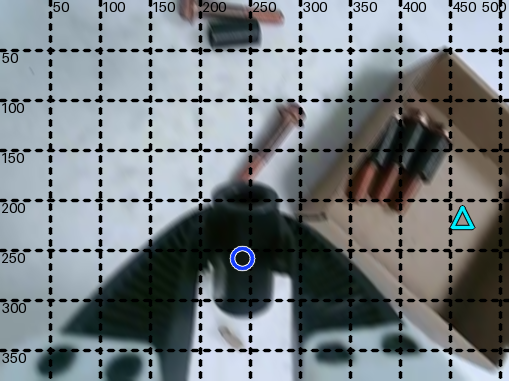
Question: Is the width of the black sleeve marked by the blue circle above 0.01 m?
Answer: yes

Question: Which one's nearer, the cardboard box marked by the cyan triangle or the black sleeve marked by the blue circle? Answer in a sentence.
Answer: In this photo, of the cardboard box marked by the cyan triangle and the black sleeve marked by the blue circle, the one closer to the camera is the black sleeve.

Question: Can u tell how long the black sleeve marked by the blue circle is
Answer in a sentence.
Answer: Tip to tip, the black sleeve marked by the blue circle measures about 0.041 m.

